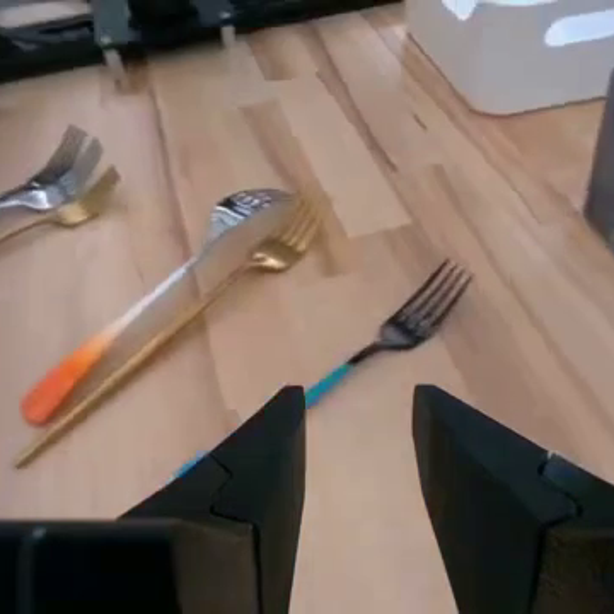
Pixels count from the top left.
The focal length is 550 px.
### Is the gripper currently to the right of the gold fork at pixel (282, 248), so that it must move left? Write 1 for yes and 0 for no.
1

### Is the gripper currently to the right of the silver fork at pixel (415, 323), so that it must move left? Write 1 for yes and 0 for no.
0

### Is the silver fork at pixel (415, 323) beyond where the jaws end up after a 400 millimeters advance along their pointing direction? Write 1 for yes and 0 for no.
0

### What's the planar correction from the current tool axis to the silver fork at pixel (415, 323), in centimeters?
4.1 centimeters right; 5.1 centimeters down.

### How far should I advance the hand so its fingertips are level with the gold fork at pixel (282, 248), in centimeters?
22.3 centimeters.

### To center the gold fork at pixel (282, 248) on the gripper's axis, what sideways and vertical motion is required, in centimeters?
3.0 centimeters left; 2.5 centimeters down.

